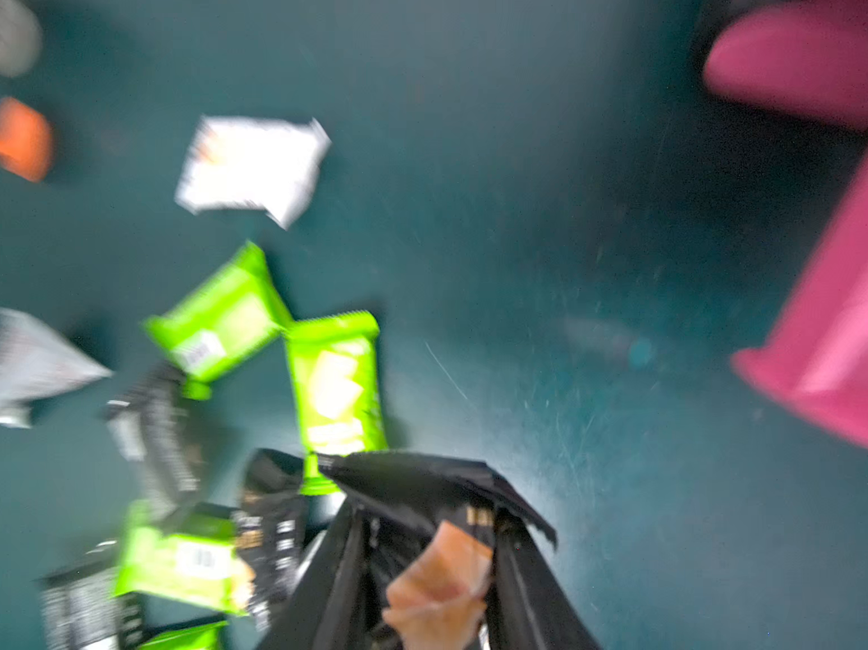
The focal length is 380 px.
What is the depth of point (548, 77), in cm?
22.4
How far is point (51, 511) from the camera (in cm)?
25.3
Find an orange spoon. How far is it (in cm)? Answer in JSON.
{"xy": [19, 137], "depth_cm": 25.9}
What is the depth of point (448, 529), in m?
0.08
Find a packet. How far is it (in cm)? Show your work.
Position in the image: (329, 345)
Edge pixels: (297, 407), (378, 399)
Size in the image = √((378 − 297)² + (407 − 399)²) = 81 px
Real size ≈ 4.7 cm
Depth = focal length × real size ÷ size in the image = 380 × 4.7 ÷ 81 = 22.0 cm
